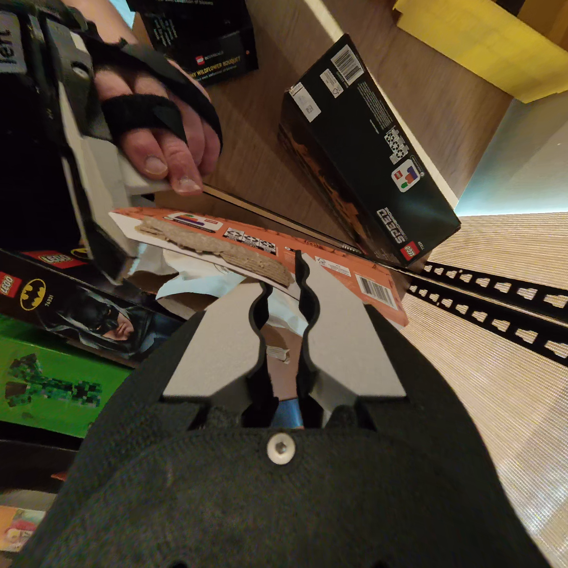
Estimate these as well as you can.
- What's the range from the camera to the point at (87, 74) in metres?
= 0.130
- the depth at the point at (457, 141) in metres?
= 0.424
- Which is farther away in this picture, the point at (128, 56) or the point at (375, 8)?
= point at (375, 8)
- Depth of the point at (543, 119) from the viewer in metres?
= 0.383
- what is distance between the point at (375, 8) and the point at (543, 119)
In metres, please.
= 0.319
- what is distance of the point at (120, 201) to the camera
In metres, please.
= 0.133
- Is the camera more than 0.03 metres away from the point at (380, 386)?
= yep
